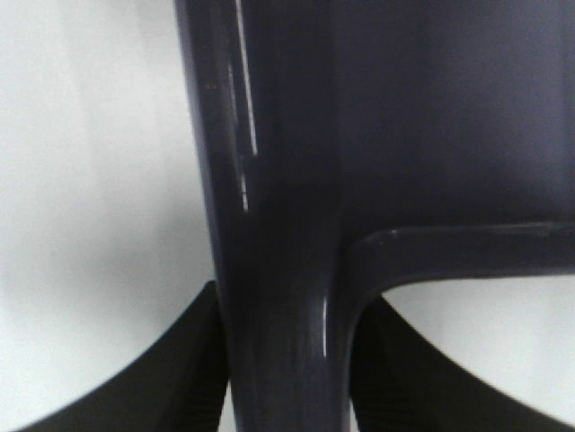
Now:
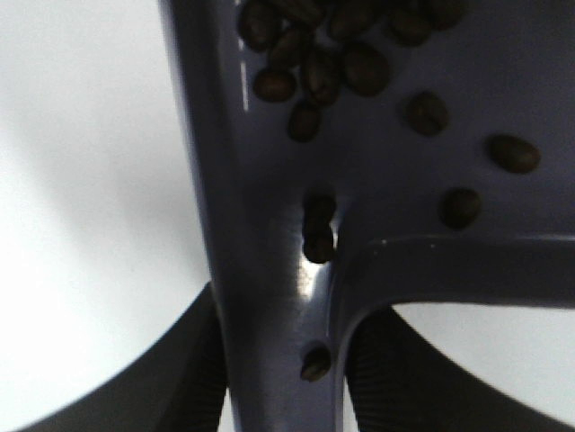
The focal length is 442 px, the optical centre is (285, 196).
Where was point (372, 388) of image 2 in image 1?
on the gripper
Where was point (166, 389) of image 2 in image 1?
on the gripper
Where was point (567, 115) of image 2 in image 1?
out of view
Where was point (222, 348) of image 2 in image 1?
on the gripper
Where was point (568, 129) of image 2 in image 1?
out of view
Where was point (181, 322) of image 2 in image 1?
on the gripper
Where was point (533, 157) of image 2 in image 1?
out of view
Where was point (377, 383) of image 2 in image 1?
on the gripper
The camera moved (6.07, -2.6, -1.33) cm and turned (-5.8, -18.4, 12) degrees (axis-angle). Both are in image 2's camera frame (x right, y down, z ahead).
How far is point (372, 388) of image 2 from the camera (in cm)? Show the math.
Match in image 1: it moves with the camera, so can't triangulate
Estimated depth ≈ 9.2 cm
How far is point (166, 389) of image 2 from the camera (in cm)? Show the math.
Match in image 1: it moves with the camera, so can't triangulate
Estimated depth ≈ 7.0 cm
